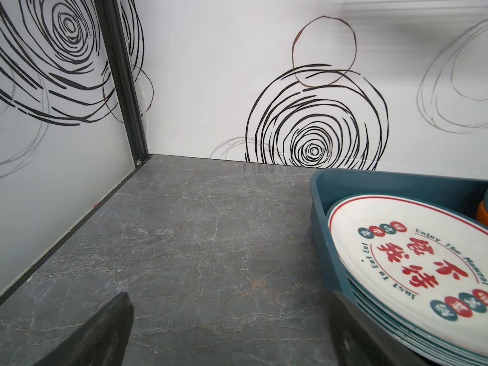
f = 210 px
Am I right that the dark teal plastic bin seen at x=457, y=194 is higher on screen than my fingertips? Yes.
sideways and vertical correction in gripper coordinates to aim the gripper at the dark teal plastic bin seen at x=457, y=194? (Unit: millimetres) Move the gripper 326 mm right and 62 mm down.
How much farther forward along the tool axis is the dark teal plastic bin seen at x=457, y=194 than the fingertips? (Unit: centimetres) It's 19.5 cm.
